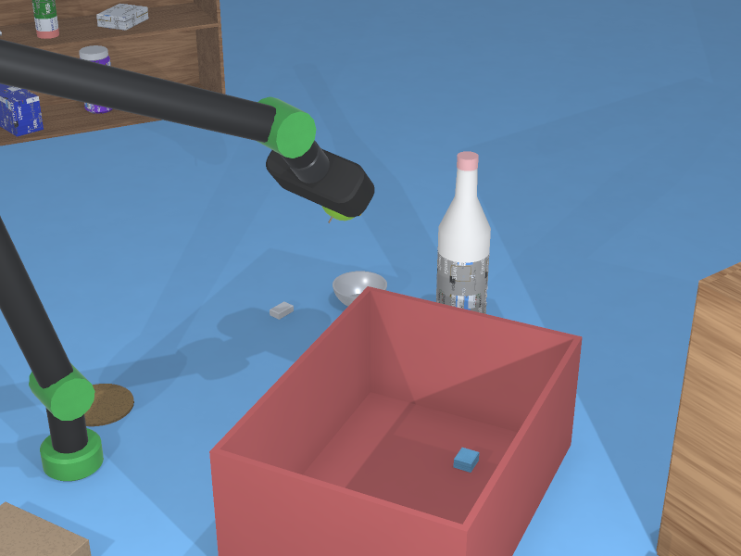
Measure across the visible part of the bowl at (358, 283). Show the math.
True span ≈ 7.9 cm
Endpoints: (335, 294), (379, 275)
Span in the image = √((379 - 335)² + (294 - 275)²) = 48 px
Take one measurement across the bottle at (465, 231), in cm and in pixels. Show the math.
True span ≈ 7.4 cm
Endpoints: (438, 230), (490, 233)
Span in the image = √((490 - 438)² + (233 - 230)²) = 52 px
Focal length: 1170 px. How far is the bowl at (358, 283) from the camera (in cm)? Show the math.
Depth = focal length × true span / span in the image = 1170 × 7.9 / 48 = 192.6 cm
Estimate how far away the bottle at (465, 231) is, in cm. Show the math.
Depth = focal length × true span / span in the image = 1170 × 7.4 / 52 = 166.5 cm
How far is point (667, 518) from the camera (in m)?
1.339
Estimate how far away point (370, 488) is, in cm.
147.2
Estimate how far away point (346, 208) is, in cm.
152.5
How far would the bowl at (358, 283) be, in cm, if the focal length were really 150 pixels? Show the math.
Depth = focal length × true span / span in the image = 150 × 7.9 / 48 = 24.7 cm
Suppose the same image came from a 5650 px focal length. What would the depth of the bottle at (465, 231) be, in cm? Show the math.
Depth = focal length × true span / span in the image = 5650 × 7.4 / 52 = 804.0 cm
